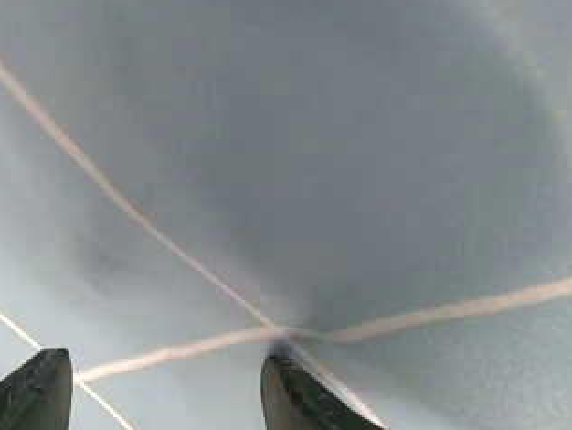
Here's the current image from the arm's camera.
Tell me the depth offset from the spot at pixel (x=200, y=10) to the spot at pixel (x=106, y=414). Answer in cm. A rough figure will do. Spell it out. ten centimetres
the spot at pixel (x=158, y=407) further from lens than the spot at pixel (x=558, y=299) yes
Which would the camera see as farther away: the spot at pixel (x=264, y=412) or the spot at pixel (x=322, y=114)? the spot at pixel (x=264, y=412)
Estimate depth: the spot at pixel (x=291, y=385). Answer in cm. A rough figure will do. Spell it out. twelve centimetres
